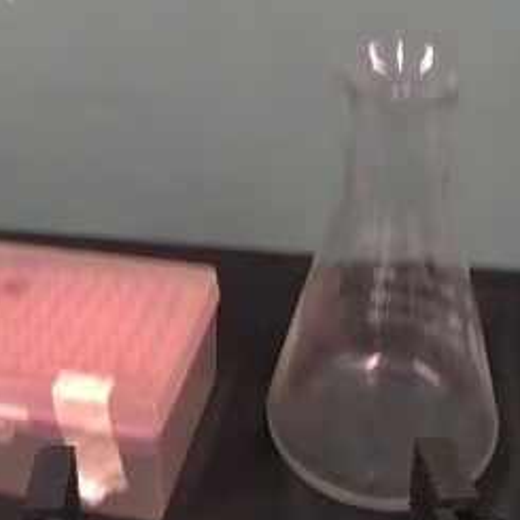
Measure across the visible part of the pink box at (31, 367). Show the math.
Real span ≈ 9.6 cm
Endpoints: (7, 493), (56, 247)
Apparent span = √((56 - 7)² + (493 - 247)²) = 251 px
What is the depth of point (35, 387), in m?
0.272
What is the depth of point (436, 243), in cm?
26.2
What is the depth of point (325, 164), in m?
0.698
